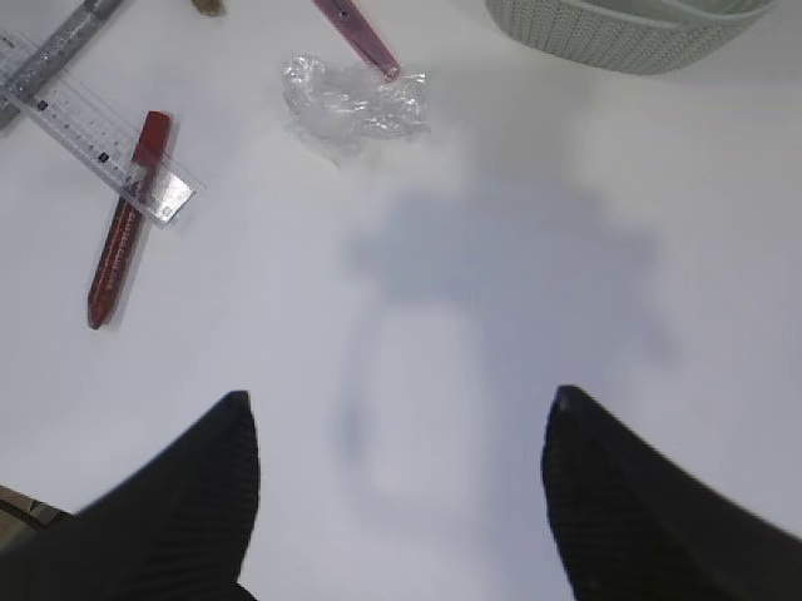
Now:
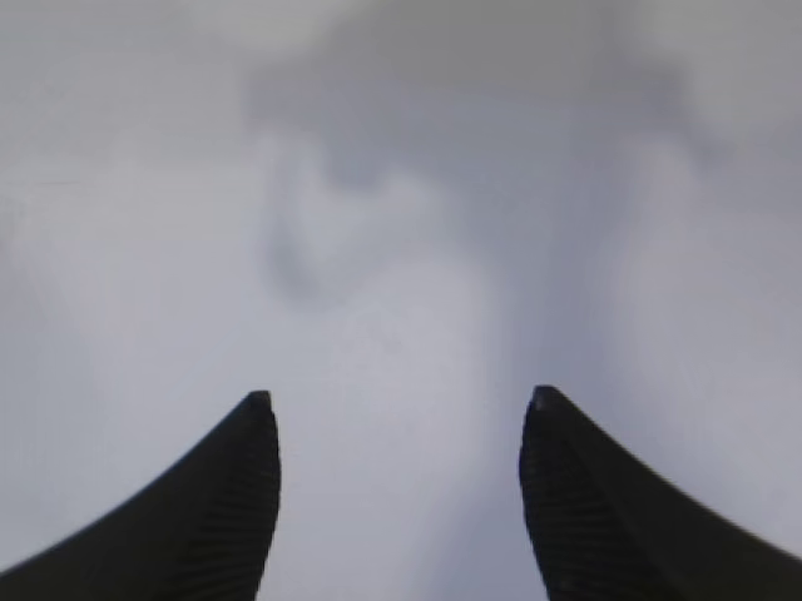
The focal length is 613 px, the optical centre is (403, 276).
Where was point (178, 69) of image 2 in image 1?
[361, 132]
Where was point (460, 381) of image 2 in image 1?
[499, 388]
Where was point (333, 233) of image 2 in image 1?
[433, 259]
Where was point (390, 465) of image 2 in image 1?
[430, 444]
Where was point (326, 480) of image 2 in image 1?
[378, 445]
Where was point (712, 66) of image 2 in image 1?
[707, 210]
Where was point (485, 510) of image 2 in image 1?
[496, 501]
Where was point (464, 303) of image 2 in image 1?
[514, 329]
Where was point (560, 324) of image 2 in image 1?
[581, 362]
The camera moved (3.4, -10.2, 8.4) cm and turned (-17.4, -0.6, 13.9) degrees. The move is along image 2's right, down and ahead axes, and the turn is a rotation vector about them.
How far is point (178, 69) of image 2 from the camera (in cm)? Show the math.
In image 1: (361, 132)
Lens distortion: small
Corrected for the turn = (361, 132) rotated by (17.4, 0.6, -13.9) degrees = (300, -68)
Parallax in y = -68 - 69 = -137 px
Pixels from centre = -68 - 276 = -344 px
Depth = (focal length * move down - pixels from centre * move ahead) / parallax = (613 * (-10.2) - (-344) * 8.4) / (-137) = (-6252.6 - (-2889.6)) / (-137) = -3363 / (-137) = 24.5 cm
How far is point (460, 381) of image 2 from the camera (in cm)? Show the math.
In image 1: (499, 388)
Lens distortion: small
Corrected for the turn = (499, 388) rotated by (17.4, 0.6, -13.9) degrees = (507, 175)
Parallax in y = 175 - 381 = -206 px
Pixels from centre = 175 - 276 = -101 px
Depth = (focal length * move down - pixels from centre * move ahead) / parallax = (613 * (-10.2) - (-101) * 8.4) / (-206) = (-6252.6 - (-848.4)) / (-206) = -5404.2 / (-206) = 26.2 cm
